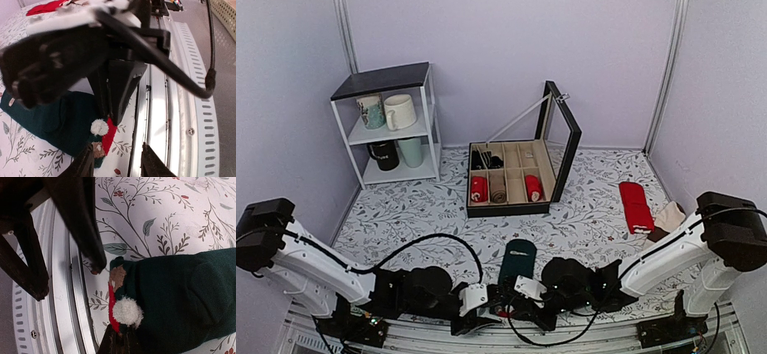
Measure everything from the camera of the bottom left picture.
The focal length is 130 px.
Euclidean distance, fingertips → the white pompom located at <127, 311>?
2.8 centimeters
